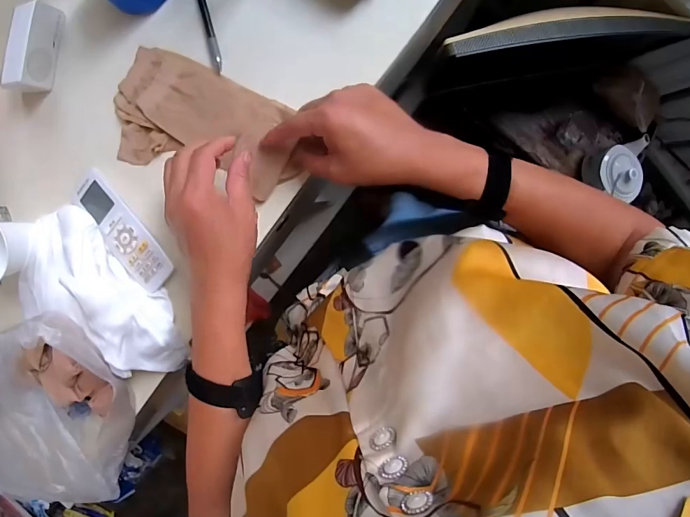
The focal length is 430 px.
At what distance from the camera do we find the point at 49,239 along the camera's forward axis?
0.428 metres

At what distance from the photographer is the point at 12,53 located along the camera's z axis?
36.8 cm

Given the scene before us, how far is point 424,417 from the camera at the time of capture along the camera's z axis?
217 mm

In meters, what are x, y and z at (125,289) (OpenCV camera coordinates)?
(-0.224, 0.030, 0.401)

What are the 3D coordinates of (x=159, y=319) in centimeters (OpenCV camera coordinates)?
(-19.4, 6.5, 42.3)

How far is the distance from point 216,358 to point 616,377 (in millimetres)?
302

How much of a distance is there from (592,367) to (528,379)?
36 millimetres

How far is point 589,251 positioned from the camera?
0.324 m

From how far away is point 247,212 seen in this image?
357mm

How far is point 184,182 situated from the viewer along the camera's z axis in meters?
0.331

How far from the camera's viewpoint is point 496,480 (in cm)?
16.1

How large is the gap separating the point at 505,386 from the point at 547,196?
0.186m

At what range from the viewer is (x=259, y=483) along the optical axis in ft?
0.834

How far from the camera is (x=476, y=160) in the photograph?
33.8 cm

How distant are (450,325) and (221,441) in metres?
0.232

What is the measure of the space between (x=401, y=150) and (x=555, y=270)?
15.2 centimetres

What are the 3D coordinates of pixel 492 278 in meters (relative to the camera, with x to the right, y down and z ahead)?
(0.088, 0.010, 0.245)
